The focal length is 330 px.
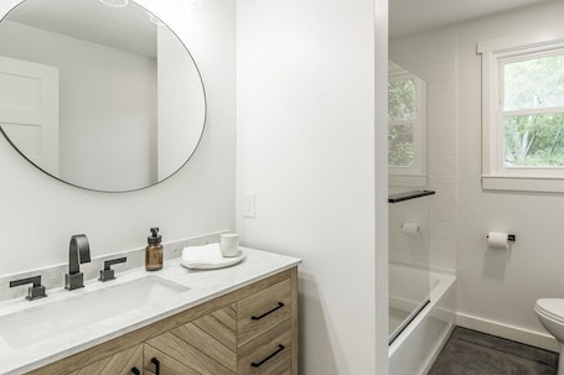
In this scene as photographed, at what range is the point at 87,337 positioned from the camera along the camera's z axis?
92 centimetres

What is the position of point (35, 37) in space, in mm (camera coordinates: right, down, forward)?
(-854, -531, 1239)

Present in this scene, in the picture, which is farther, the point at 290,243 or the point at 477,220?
the point at 477,220

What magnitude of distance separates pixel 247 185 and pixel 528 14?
7.76 ft

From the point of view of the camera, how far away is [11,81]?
1.20m

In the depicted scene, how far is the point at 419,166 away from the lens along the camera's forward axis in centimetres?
245

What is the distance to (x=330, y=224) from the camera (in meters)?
1.50

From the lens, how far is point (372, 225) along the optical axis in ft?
4.44

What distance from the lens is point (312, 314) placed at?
1.59 metres

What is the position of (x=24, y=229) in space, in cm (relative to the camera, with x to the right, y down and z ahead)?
(-86, 14, 125)

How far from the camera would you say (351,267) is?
144 centimetres

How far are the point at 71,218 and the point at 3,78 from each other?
0.52m

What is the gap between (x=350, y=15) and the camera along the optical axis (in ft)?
4.41

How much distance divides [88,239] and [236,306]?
632 mm

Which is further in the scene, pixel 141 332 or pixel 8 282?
pixel 8 282

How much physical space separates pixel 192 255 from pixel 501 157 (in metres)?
2.31

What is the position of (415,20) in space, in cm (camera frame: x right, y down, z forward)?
(108, -135, 248)

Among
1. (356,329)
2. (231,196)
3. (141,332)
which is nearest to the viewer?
(141,332)

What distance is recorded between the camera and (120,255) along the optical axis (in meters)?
1.45

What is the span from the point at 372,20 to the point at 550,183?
1.87m

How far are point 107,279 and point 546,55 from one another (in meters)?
2.99

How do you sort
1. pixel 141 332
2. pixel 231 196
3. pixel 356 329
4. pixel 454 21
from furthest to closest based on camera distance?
pixel 454 21
pixel 231 196
pixel 356 329
pixel 141 332

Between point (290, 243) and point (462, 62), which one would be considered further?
point (462, 62)
